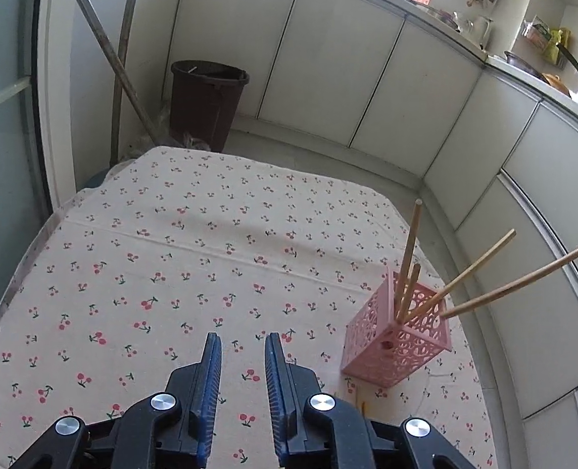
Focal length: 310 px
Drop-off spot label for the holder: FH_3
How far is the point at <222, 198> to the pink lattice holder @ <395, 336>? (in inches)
12.2 inches

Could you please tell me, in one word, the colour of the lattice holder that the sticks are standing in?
Pink

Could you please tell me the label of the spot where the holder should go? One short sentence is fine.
The holder should go to the spot labelled FH_3.

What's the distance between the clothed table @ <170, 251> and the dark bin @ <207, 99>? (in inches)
27.0 inches

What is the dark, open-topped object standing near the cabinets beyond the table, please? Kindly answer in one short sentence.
It is a bin.

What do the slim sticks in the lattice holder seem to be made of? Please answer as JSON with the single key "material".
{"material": "wood"}

